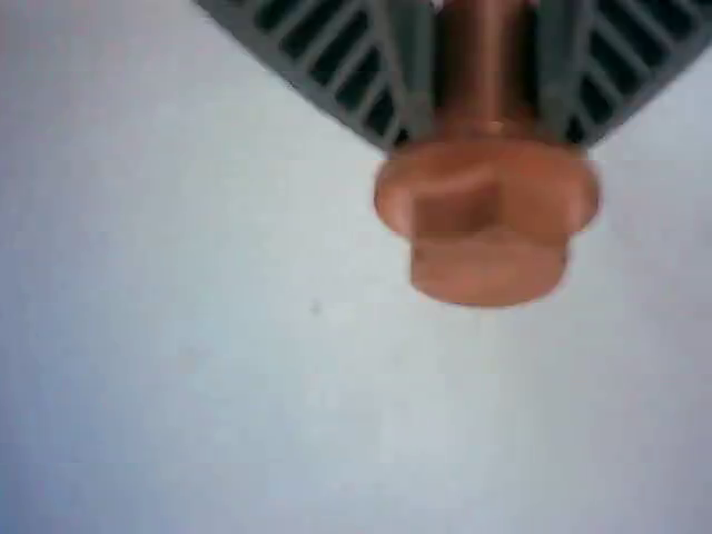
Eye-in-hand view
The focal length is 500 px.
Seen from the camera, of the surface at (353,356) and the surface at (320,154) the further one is the surface at (353,356).
